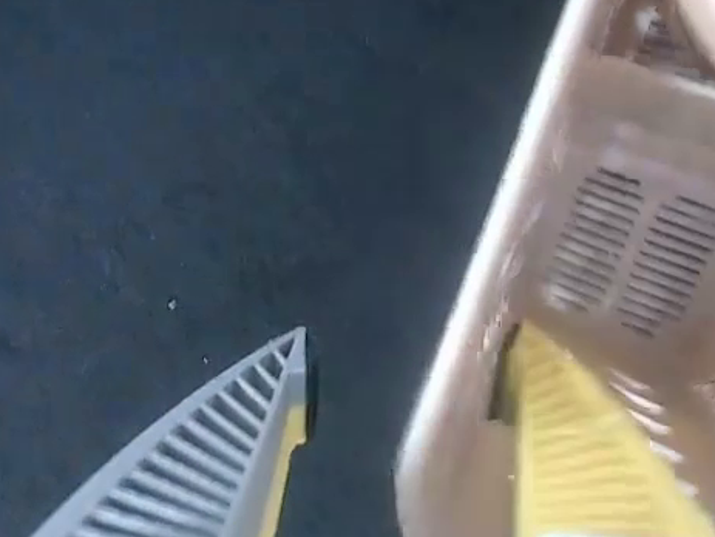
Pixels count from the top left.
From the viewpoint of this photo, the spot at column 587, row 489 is 89 millimeters away.
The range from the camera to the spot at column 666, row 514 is 85 millimeters.
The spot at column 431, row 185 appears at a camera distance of 253 millimeters.
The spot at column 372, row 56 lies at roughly 255 millimeters from the camera.
